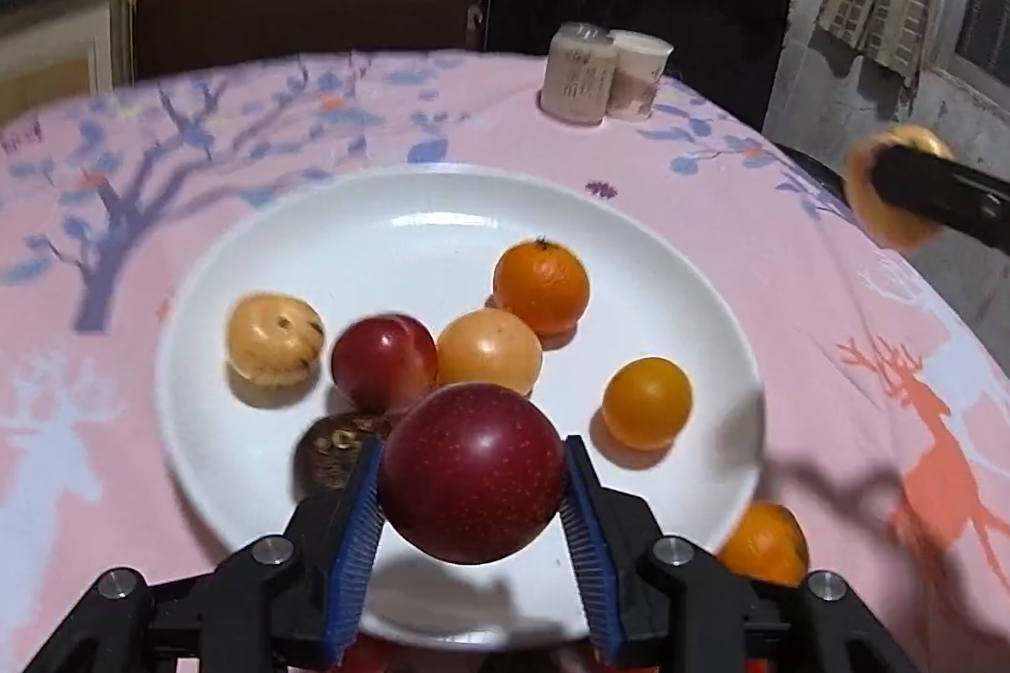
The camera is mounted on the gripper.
**Pulling the pear located at <867, 184> to centre it in the picture: is the leading edge its right or left side?**
left

**If one person said the pear located at <867, 184> is left of the small dark fruit located at <334, 453> and another said the small dark fruit located at <334, 453> is left of the pear located at <867, 184>, which claim would be wrong, the first claim or the second claim?**
the first claim

**Would a stick that only spans the distance from the camera to the dark red plum located at <474, 473> be long enough to touch the small dark fruit located at <334, 453> from the camera?**
no

**If x runs from the photo's left edge rightward, is the pale speckled fruit located at <274, 337>'s x minus the dark red plum located at <474, 473>'s x negative?**
yes

**If the pale speckled fruit located at <274, 337> and the dark red plum located at <474, 473> were towed in a line straight toward the camera, would the dark red plum located at <474, 473> be in front?**
yes

